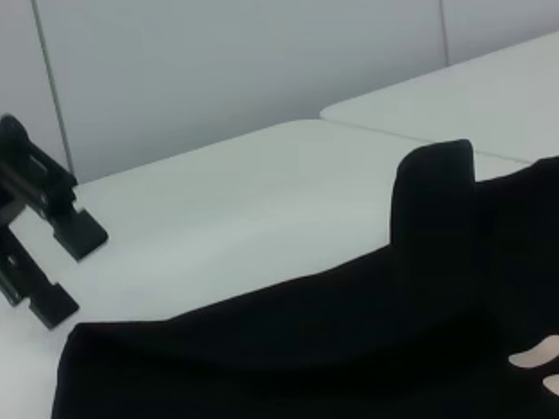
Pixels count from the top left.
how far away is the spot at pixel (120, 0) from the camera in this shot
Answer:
35.5in
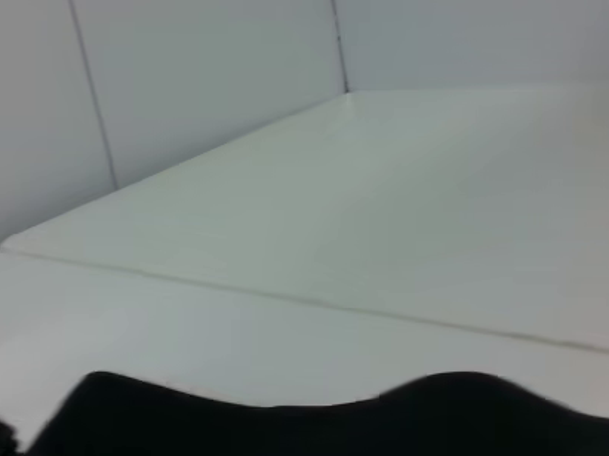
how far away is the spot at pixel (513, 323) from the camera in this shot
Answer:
20.4in
